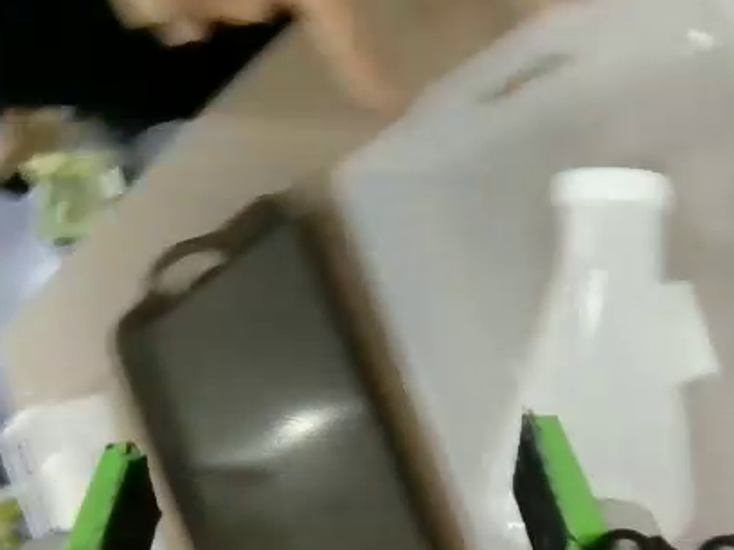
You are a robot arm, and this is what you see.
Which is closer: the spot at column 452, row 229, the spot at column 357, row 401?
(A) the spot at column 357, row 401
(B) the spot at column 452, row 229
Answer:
B
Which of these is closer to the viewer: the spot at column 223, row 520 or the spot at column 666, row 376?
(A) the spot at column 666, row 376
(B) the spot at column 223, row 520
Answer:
A
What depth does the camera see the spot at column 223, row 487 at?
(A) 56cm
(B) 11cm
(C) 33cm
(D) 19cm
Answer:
A
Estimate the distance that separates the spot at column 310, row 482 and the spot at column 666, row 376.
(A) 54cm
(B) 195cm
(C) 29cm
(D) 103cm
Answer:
C
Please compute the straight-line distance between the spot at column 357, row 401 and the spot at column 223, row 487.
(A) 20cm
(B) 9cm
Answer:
A
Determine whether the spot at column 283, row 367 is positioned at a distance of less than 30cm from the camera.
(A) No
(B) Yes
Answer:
A
